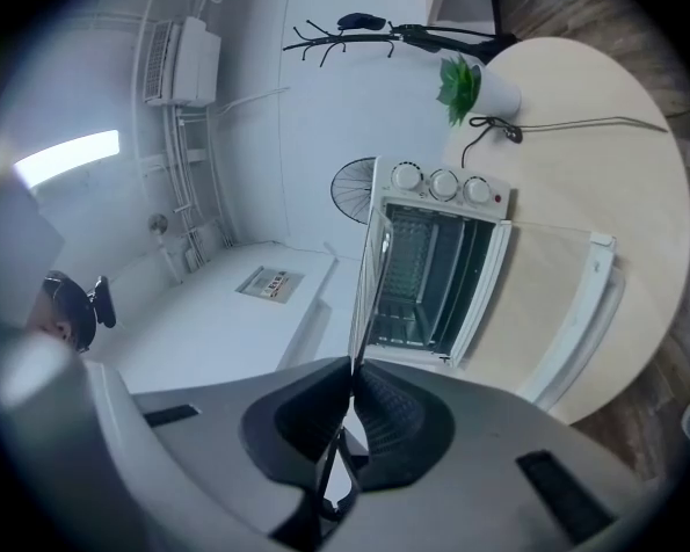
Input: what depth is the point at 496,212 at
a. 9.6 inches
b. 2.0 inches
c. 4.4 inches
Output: a
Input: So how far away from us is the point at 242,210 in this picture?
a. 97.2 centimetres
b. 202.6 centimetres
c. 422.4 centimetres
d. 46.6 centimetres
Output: b
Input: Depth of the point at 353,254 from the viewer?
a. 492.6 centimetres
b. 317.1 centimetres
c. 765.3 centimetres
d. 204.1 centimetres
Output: d
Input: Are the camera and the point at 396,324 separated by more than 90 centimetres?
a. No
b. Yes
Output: a
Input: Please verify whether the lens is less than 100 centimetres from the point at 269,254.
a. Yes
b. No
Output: b
